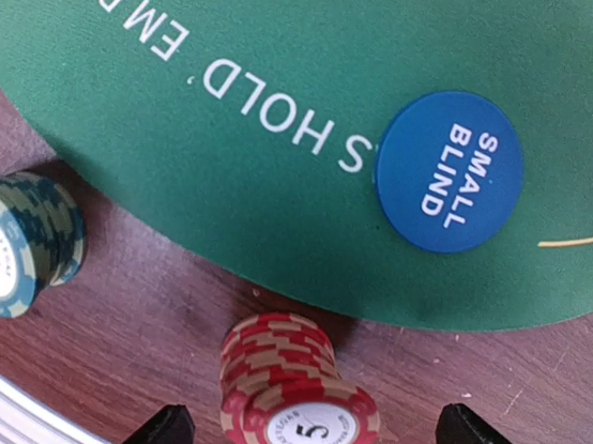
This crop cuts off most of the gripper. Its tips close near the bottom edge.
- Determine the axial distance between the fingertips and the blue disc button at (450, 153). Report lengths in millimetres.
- 35 millimetres
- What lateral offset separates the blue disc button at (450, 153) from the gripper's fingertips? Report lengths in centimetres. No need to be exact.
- right by 4 centimetres
